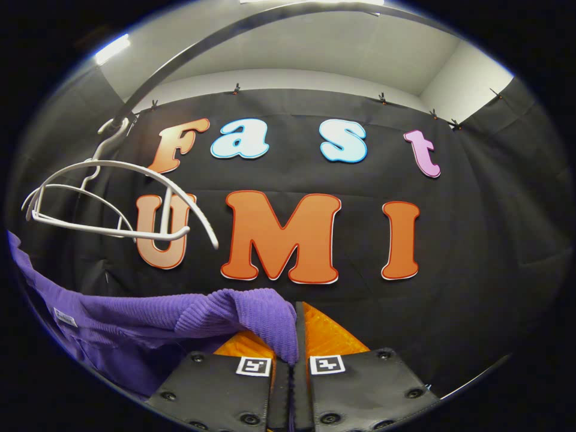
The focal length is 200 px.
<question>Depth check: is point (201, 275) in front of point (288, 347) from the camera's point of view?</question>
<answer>nope</answer>
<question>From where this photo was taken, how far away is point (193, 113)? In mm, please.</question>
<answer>Roughly 825 mm from the viewpoint.</answer>
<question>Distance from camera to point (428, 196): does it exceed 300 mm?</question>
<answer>yep</answer>
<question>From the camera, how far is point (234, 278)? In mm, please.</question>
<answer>That's 565 mm.</answer>
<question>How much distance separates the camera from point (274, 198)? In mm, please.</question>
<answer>Depth: 634 mm.</answer>
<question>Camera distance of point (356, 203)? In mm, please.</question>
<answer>About 618 mm.</answer>
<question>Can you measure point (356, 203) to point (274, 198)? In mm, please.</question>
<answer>Roughly 278 mm.</answer>
